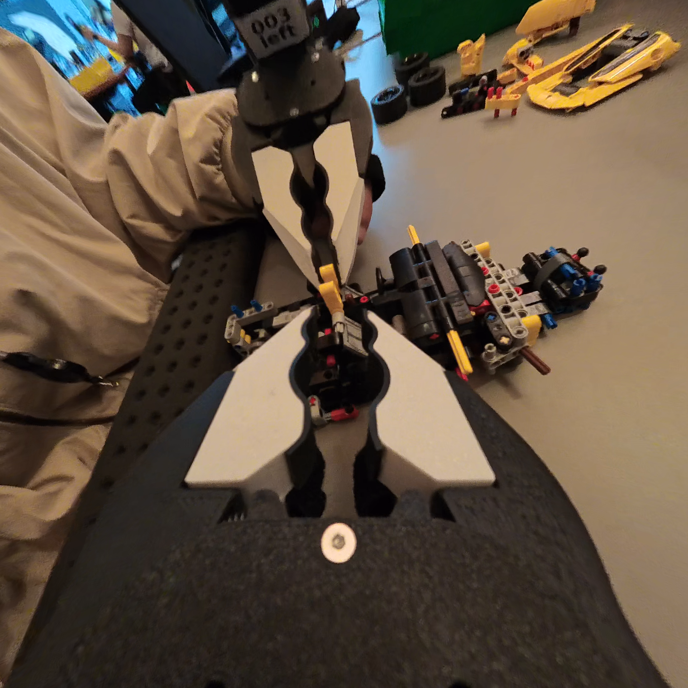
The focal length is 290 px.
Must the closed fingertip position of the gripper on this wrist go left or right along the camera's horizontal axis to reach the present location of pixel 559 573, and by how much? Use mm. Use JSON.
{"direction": "right", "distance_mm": 38}

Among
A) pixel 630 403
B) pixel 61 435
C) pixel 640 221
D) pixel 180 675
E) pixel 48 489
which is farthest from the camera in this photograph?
pixel 61 435

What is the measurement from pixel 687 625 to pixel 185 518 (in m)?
0.172

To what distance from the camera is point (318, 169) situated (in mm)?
181

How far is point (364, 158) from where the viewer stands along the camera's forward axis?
0.172 m

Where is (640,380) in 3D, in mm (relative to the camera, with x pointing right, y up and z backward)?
(147, -18, -143)

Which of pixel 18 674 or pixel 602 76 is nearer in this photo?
pixel 18 674

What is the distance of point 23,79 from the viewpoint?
262mm

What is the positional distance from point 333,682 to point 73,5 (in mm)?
5345

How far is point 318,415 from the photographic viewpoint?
0.175 metres

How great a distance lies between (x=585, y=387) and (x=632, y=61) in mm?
298

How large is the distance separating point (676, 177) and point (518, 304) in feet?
0.524

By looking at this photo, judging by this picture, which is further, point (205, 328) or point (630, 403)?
point (205, 328)

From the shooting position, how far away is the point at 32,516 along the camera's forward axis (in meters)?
0.229

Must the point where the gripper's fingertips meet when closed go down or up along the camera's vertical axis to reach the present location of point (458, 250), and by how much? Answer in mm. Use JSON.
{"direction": "up", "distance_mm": 41}

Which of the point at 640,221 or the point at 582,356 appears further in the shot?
the point at 640,221

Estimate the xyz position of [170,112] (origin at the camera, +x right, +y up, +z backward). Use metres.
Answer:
(-0.170, 0.226, -0.281)

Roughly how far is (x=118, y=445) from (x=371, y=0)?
3.498ft

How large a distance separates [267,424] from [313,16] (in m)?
0.967

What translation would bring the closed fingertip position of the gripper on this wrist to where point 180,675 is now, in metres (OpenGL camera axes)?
(-0.020, -0.058, 0.115)

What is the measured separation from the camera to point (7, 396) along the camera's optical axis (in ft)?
0.722

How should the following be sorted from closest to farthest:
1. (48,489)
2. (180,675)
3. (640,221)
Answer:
1. (180,675)
2. (640,221)
3. (48,489)

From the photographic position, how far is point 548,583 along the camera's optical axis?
0.045 meters

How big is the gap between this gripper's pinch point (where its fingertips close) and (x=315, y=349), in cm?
2.8

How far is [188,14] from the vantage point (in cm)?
104.7

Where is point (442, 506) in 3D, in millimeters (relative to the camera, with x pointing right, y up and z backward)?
(21, -35, -62)

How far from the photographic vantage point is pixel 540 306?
16.6 centimetres
